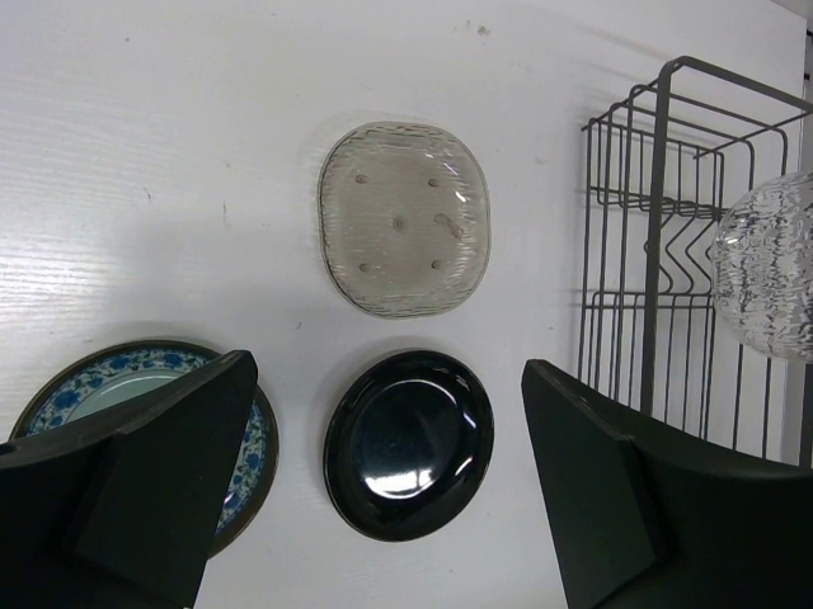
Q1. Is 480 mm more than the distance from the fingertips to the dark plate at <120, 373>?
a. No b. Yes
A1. b

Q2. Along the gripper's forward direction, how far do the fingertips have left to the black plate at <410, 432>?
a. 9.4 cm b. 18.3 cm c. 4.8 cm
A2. a

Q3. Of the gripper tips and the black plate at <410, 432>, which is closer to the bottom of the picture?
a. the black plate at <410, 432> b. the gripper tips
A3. a

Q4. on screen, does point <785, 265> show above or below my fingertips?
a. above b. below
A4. a

